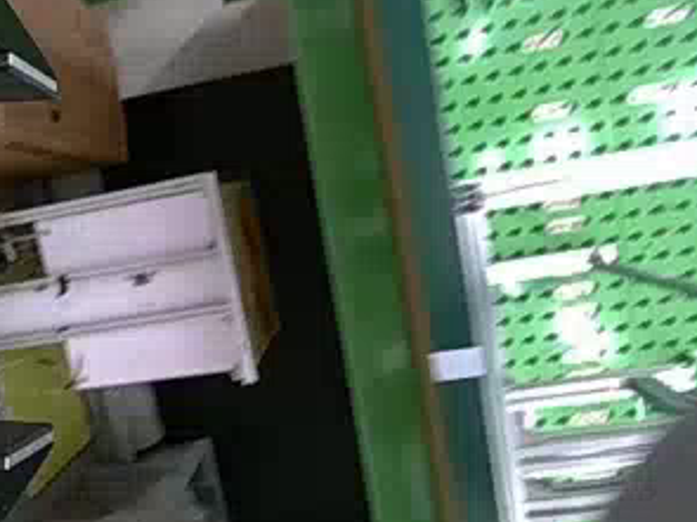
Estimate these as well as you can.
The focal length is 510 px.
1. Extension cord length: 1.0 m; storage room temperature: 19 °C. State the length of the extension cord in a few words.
1.0 m
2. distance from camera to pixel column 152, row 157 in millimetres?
1221
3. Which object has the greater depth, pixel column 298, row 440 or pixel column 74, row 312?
pixel column 298, row 440
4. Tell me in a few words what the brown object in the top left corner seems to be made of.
Wood, by the look of it
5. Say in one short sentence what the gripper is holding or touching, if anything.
The gripper doesn't appear to be holding anything.
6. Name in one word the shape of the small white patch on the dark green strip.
Rectangle
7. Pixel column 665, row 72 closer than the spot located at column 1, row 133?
No.
